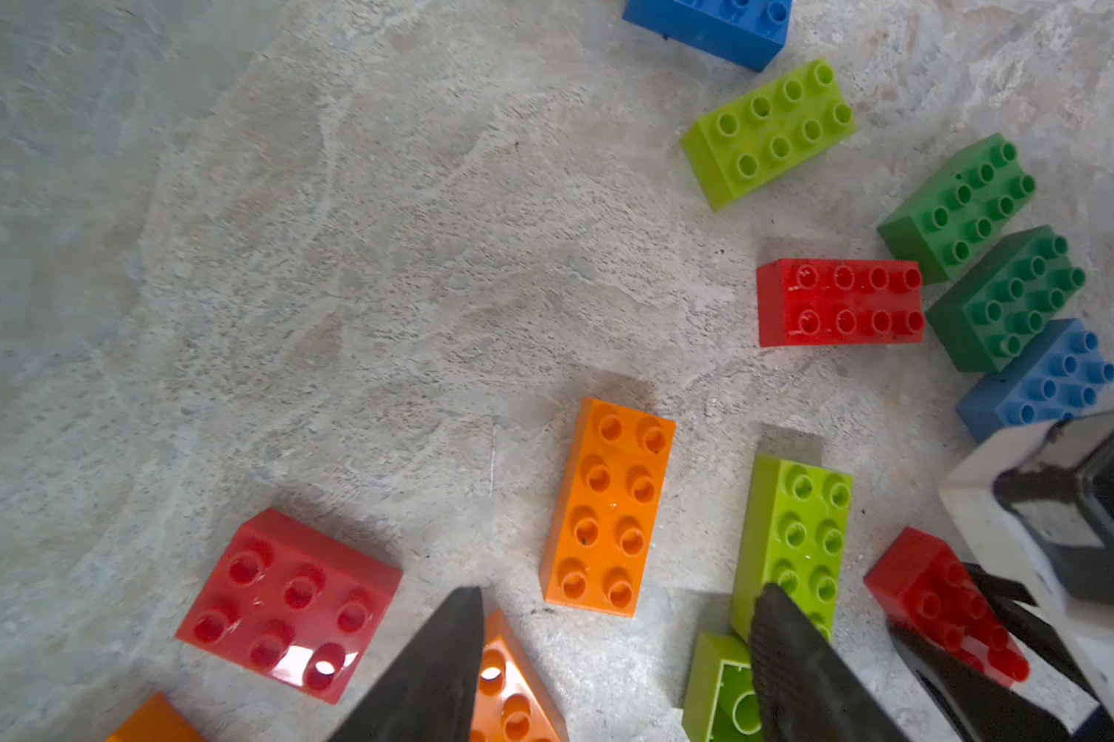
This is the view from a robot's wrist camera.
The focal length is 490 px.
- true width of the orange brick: 3.3 cm
